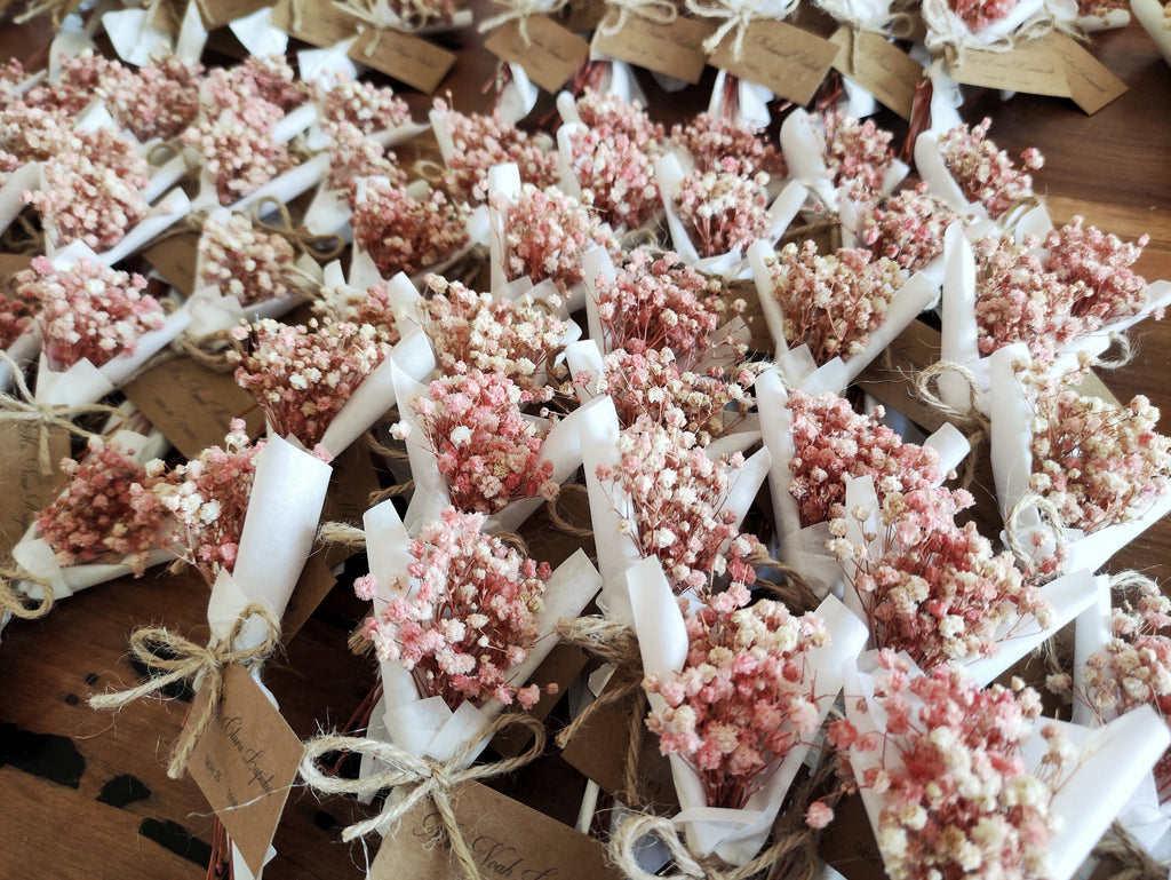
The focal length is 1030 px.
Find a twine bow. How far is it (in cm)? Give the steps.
Pixel: (192, 670)
Edges: (92, 706), (275, 616)
Size in pixels = sqrt((275 - 92)**2 + (706 - 616)**2) = 204 px
Real size ~ 6.0 cm
Distance from the camera = focal length * real size / size in pixels = 1030 * 6.0 / 204 = 30.3 cm
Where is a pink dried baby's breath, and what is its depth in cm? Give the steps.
Pixel: (933, 579)
Edges: (839, 518), (1009, 631)
Size in pixels = sqrt((1009 - 839)**2 + (631 - 518)**2) = 204 px
Real size ~ 5.4 cm
Distance from the camera = focal length * real size / size in pixels = 1030 * 5.4 / 204 = 27.3 cm
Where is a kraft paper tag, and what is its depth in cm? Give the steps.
Pixel: (1043, 71)
Edges: (957, 64), (1125, 85)
Size in pixels = sqrt((1125 - 957)**2 + (85 - 64)**2) = 169 px
Real size ~ 7.6 cm
Distance from the camera = focal length * real size / size in pixels = 1030 * 7.6 / 169 = 46.3 cm
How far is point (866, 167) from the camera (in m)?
0.422
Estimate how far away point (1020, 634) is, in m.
0.274
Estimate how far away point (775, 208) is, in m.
0.418
